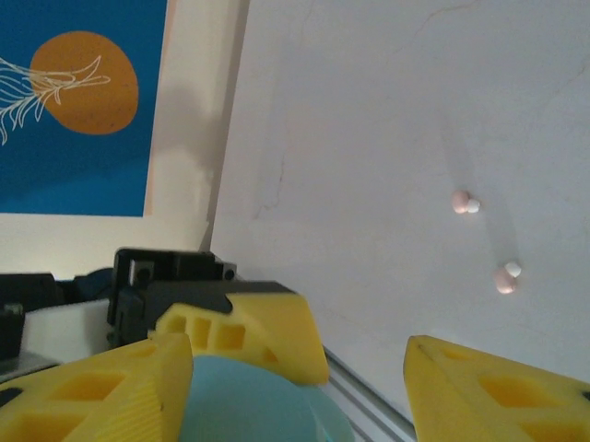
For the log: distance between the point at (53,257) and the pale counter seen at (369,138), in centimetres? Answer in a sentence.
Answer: They're about 58.0 cm apart.
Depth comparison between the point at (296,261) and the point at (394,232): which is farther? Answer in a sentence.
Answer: The point at (296,261) is farther.
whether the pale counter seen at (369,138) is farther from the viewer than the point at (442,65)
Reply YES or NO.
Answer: YES.
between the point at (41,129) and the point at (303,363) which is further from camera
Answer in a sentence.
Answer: It would be the point at (41,129).
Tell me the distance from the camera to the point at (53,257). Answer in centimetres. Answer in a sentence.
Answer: The point at (53,257) sits about 63.7 cm away.
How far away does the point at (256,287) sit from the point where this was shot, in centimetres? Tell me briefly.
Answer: About 13.5 cm.
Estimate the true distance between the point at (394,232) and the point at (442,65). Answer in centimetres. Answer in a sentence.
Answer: They're about 17.7 cm apart.
